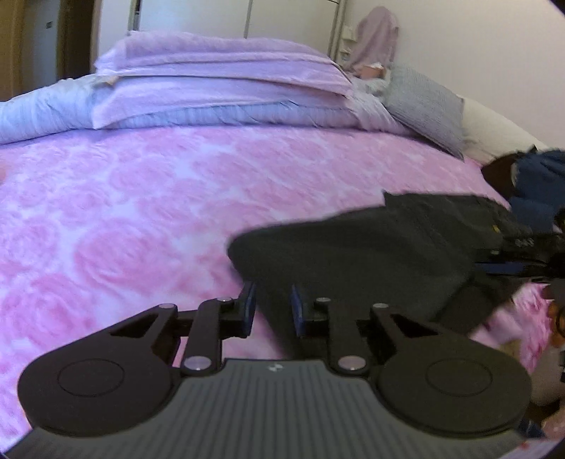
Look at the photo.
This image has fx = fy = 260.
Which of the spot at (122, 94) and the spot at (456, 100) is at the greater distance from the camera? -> The spot at (456, 100).
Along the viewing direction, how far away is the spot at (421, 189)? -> 21.3 in.
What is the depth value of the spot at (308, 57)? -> 24.8 in.
